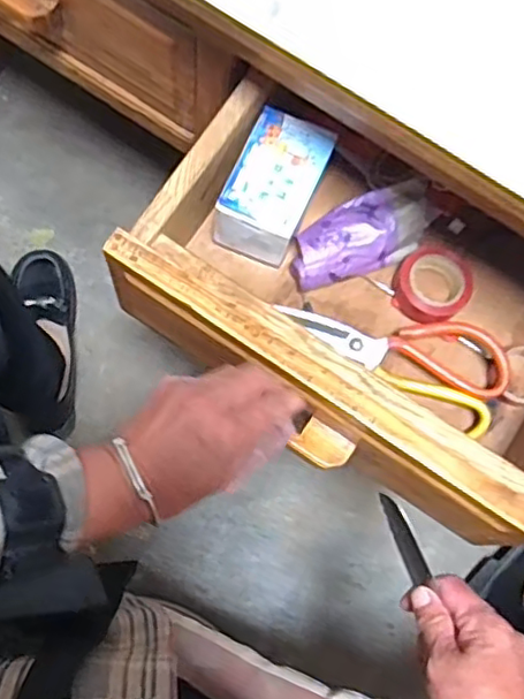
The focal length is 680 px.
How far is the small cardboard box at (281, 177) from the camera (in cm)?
58.1
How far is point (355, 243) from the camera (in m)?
0.57
